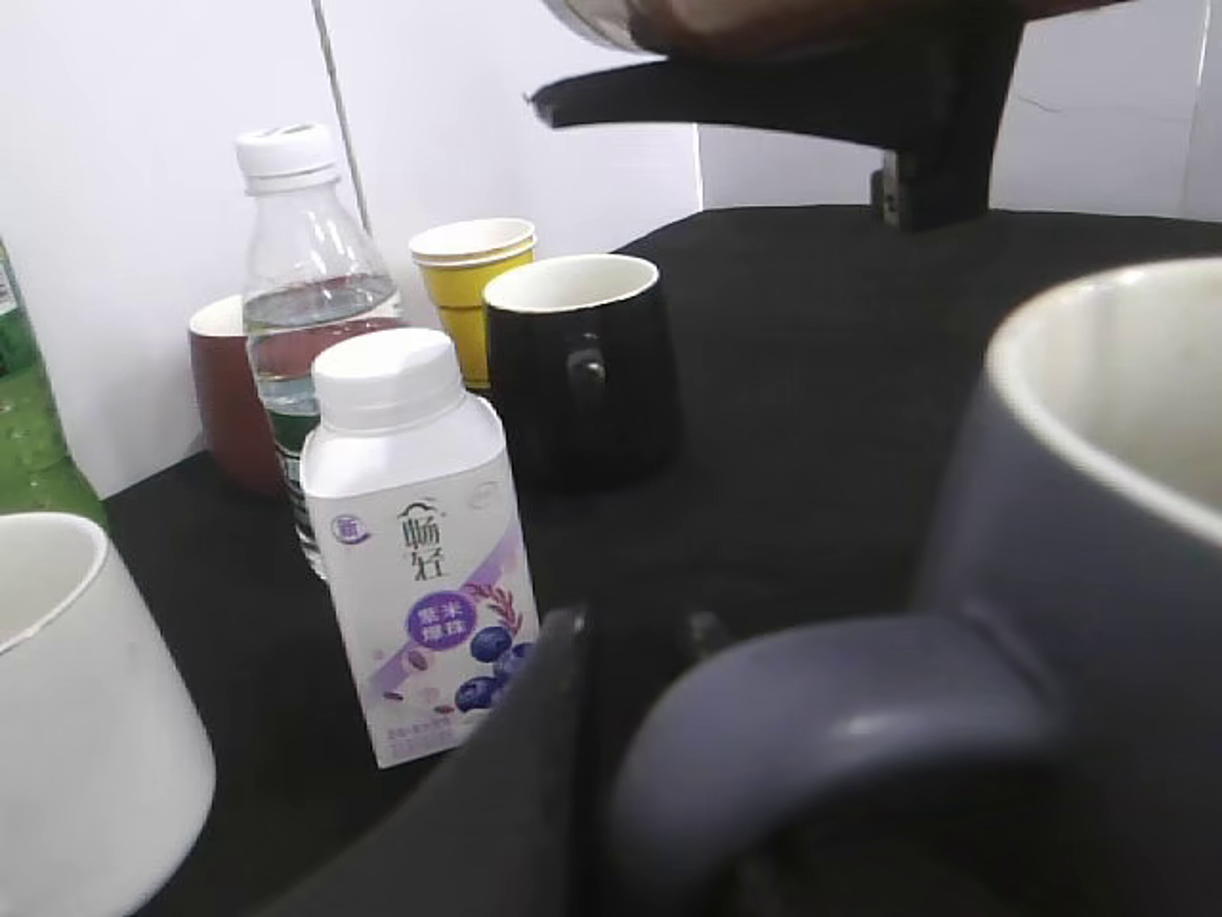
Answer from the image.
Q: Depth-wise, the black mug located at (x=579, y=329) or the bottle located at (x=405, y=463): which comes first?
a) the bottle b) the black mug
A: a
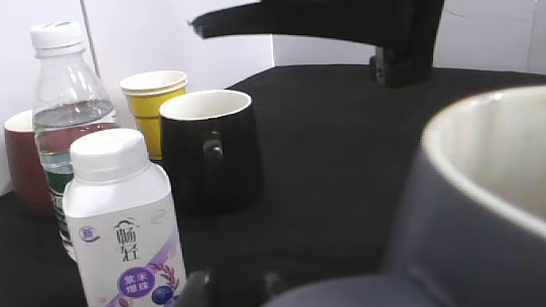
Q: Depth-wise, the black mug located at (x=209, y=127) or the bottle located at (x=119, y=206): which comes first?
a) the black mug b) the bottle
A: b
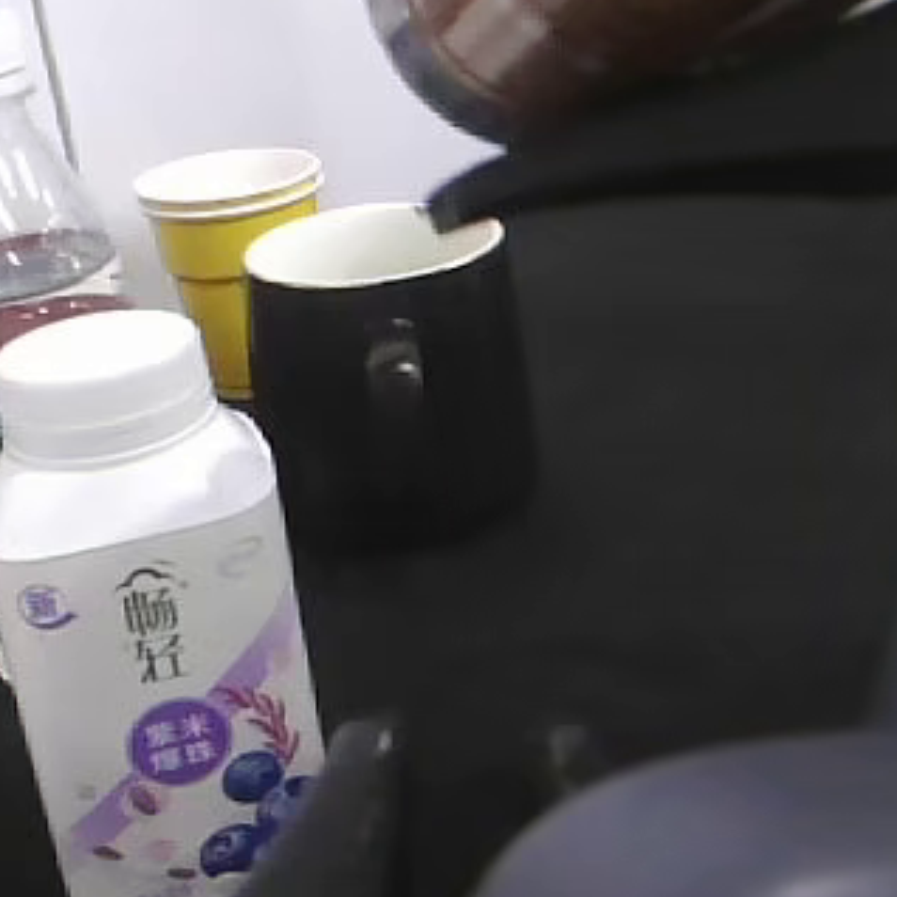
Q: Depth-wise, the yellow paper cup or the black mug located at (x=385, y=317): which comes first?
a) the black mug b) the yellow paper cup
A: a
